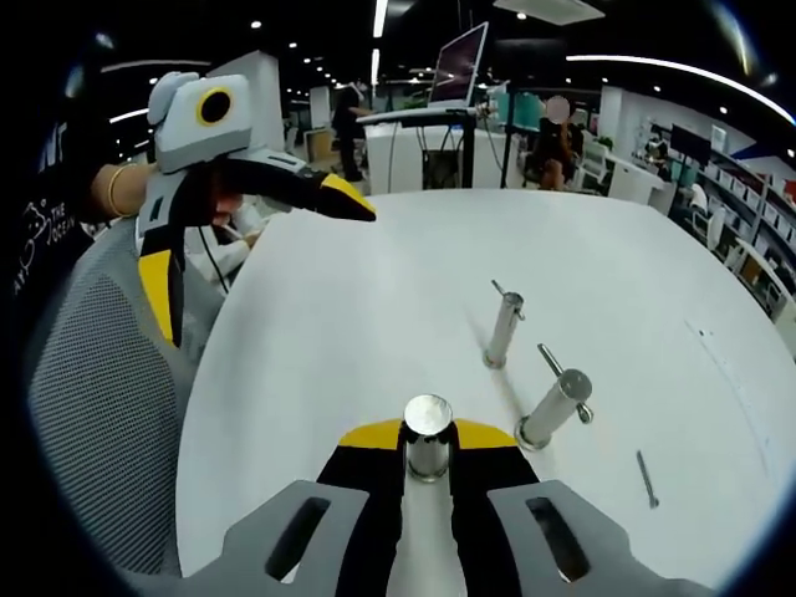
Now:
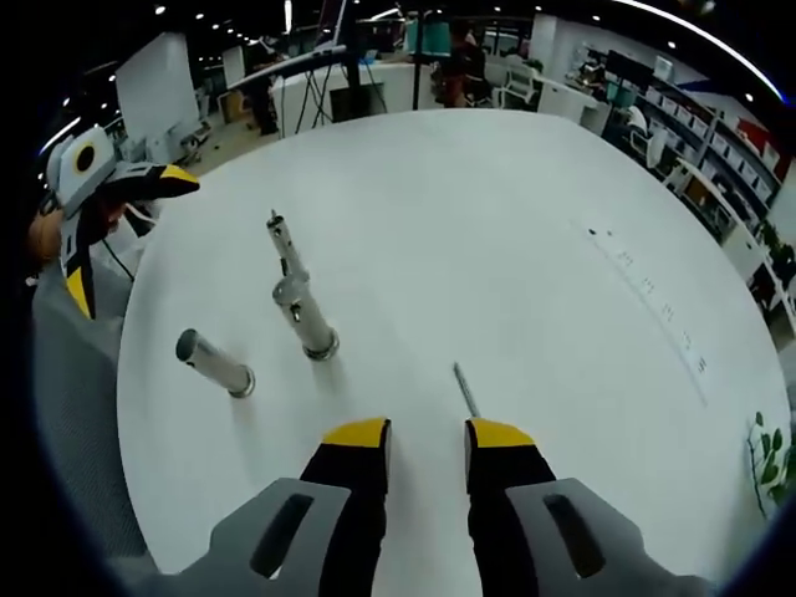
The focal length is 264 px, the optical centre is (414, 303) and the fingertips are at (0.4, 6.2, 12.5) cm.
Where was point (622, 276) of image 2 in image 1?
[723, 376]
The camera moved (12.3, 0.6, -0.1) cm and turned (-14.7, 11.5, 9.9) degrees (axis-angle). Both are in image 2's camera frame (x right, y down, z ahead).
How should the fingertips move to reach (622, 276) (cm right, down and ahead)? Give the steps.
Same point in image 1: (723, 376)
Lens distortion: too large to triangulate
Estimated depth ≈ 22.2 cm
Right of the camera ≈ 22.9 cm
Down from the camera ≈ -3.0 cm
Offset = (right, down, depth) - fingertips = (22.9, -3.0, 22.2) - (0.4, 6.2, 12.5) = (22.5, -9.2, 9.7) cm
Between the fingers? no
